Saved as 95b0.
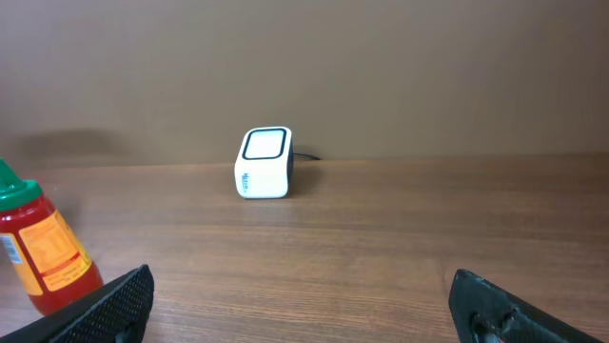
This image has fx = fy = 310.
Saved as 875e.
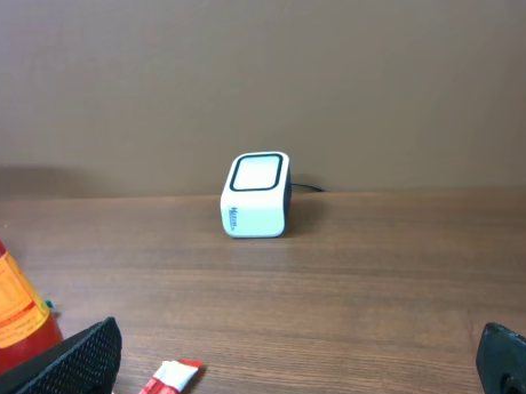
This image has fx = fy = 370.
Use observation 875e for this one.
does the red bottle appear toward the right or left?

left

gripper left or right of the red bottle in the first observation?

right

